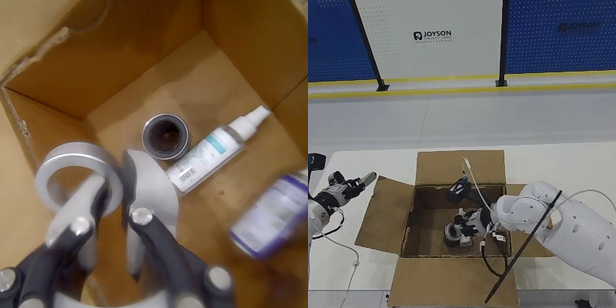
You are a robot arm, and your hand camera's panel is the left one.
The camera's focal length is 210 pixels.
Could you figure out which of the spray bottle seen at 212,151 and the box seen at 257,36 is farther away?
The spray bottle
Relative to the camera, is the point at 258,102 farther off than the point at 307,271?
Yep
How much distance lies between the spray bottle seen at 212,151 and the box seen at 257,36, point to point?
118 millimeters
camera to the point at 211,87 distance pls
301 millimeters
